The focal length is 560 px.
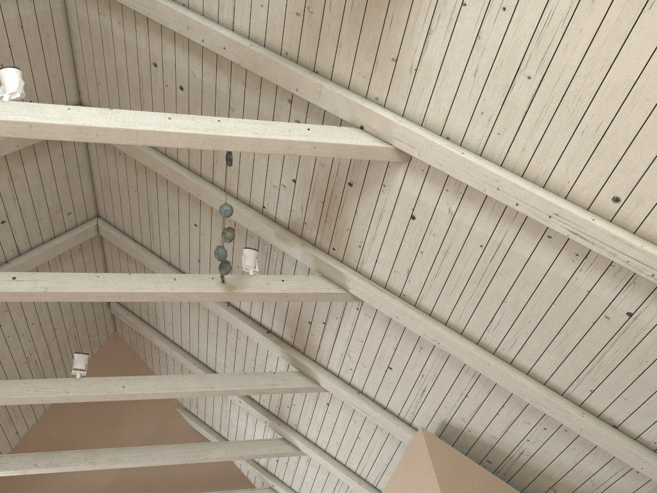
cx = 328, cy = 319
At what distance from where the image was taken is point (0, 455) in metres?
2.63

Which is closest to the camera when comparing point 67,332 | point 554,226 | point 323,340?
point 554,226

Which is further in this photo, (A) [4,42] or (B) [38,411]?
(B) [38,411]

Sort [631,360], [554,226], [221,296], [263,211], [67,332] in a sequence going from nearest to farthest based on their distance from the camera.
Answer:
[554,226] → [631,360] → [221,296] → [263,211] → [67,332]

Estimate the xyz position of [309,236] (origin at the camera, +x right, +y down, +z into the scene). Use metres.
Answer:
(-0.07, -0.30, 2.05)

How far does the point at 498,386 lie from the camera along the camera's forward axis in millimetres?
1938

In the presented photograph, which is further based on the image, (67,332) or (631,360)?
(67,332)

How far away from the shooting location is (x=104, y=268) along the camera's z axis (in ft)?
10.1

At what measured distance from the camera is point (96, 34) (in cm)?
209

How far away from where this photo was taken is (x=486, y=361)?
1.85 metres

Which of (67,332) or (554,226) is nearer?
(554,226)

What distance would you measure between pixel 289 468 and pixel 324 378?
100 cm

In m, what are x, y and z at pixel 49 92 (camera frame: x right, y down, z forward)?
(-1.11, -0.90, 2.23)

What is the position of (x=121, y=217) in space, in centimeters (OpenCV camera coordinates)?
(-99, -49, 271)

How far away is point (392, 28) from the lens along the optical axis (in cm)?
145

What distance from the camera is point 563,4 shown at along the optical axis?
47.5 inches

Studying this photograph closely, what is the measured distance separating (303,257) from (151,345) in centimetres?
163

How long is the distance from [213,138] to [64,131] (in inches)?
14.3

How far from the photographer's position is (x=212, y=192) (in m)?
2.16

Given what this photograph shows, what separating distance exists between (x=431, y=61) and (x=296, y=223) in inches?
30.8

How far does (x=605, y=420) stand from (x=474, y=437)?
1.70ft

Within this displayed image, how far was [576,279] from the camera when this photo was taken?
5.08 ft

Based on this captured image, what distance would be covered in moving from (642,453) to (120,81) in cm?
223
